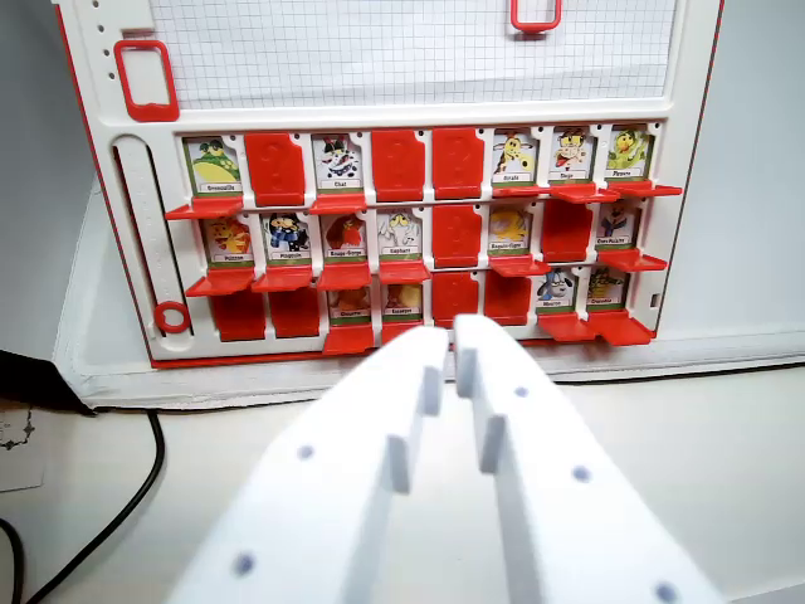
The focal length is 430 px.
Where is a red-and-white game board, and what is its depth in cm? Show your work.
Pixel: (415, 189)
Edge pixels: (103, 183), (682, 183)
Size in pixels = 682 − 103 = 579 px
True size ≈ 31.2 cm
Distance from the camera = focal length × true size / size in pixels = 430 × 31.2 / 579 = 23.2 cm
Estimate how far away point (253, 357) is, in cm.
26.9
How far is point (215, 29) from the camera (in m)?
0.203
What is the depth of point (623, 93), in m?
0.229
